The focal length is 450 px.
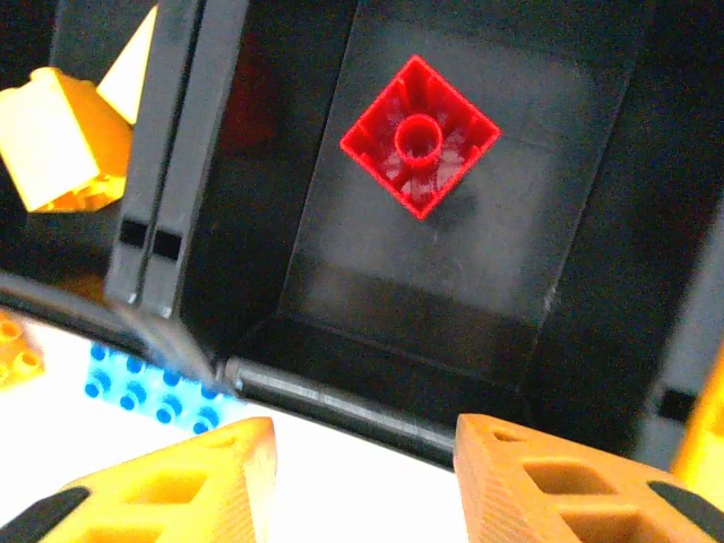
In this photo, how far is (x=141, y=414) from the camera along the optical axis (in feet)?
0.58

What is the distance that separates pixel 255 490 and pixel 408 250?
0.353 ft

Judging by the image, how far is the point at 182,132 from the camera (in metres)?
0.10

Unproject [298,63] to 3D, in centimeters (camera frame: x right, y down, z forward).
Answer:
(-1.7, -6.0, 12.6)

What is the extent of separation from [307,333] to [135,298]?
0.07m

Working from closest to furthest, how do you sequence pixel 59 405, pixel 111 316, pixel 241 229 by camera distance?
pixel 241 229
pixel 111 316
pixel 59 405

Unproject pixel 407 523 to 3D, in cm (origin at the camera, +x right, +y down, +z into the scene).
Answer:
(2.1, 10.4, 18.4)

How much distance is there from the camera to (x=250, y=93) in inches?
4.11

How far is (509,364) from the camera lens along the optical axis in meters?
0.17

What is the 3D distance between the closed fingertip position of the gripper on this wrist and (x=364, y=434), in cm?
5.3

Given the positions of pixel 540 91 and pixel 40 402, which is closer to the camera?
pixel 540 91

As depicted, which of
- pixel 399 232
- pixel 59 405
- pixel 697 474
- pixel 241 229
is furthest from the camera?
pixel 59 405

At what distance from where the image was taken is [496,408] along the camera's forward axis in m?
0.15

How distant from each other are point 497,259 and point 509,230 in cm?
1.1

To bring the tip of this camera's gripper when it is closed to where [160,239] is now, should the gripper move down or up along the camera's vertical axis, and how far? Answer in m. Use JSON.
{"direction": "up", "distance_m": 0.043}

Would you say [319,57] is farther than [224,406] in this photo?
No

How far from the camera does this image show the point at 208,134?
95 mm

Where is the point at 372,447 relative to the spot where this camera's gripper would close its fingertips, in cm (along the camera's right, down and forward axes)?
(0.5, 3.7, 9.0)

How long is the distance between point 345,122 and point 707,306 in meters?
0.12

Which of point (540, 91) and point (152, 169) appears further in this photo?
point (540, 91)

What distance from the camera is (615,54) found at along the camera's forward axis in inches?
5.79

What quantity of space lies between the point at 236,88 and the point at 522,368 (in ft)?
0.44

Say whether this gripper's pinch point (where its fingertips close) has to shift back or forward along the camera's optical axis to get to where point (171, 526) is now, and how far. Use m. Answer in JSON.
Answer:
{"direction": "back", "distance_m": 0.037}

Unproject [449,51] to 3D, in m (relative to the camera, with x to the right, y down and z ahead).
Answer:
(0.033, -0.078, 0.155)

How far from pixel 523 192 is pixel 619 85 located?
4.6 cm

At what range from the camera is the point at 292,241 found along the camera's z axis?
0.17m

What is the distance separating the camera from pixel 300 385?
13.5 centimetres
